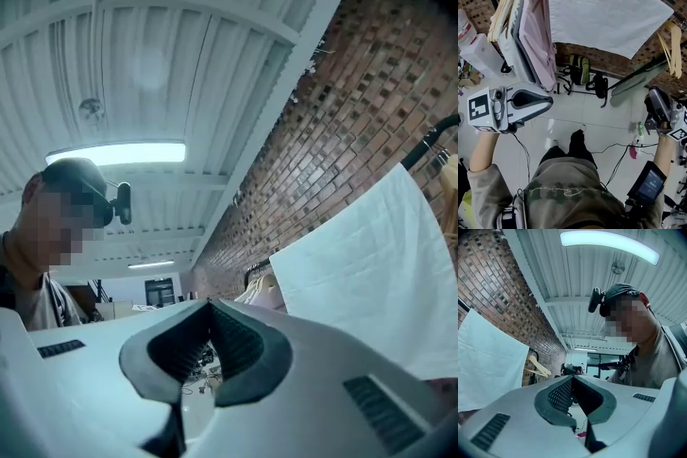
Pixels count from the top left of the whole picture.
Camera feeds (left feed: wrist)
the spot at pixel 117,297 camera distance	450.3 cm
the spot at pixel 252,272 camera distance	74.3 cm
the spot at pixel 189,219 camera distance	268.5 cm
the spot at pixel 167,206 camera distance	214.9 cm
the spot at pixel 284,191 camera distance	100.7 cm
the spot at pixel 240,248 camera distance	163.1 cm
